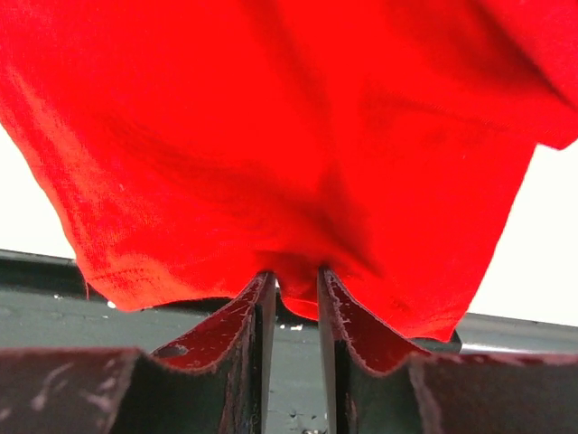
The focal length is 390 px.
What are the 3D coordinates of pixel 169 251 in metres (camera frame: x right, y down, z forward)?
(-0.042, 0.012, 0.138)

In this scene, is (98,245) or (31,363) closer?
(31,363)

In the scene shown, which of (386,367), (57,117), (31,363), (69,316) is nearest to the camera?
(31,363)

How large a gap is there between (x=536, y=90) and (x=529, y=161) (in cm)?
2.4

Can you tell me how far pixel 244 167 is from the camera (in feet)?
0.404

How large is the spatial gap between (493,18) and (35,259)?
0.173 metres

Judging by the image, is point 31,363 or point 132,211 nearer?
point 31,363

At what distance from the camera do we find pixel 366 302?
0.145 meters

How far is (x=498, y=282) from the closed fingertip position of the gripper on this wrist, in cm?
8.2

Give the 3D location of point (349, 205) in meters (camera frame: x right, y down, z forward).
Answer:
(0.019, -0.004, 0.125)

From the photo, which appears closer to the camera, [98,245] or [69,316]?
[98,245]

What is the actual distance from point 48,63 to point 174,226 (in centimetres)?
5.8

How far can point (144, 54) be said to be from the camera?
0.344ft

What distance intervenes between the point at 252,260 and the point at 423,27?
0.090 metres

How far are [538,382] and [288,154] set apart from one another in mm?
96

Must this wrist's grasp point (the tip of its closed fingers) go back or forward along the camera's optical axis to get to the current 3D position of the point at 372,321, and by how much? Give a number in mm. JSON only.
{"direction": "back", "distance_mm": 58}

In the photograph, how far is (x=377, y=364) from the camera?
0.208ft

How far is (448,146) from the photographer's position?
0.368 ft

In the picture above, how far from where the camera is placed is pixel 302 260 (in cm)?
13.9

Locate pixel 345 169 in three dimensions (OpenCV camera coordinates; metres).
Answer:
(0.017, -0.014, 0.119)

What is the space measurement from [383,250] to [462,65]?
61 mm

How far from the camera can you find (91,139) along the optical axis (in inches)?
4.66

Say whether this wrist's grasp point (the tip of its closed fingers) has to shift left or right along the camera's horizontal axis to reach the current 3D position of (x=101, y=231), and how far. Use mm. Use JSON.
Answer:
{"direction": "left", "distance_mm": 68}

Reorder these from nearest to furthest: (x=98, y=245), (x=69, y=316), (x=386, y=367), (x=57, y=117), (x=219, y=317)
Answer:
(x=386, y=367)
(x=219, y=317)
(x=57, y=117)
(x=98, y=245)
(x=69, y=316)

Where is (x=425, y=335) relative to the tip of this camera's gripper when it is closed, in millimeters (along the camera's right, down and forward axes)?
(54, 28, 10)

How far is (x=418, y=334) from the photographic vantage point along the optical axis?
6.11 inches

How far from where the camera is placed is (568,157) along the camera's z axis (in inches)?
4.76
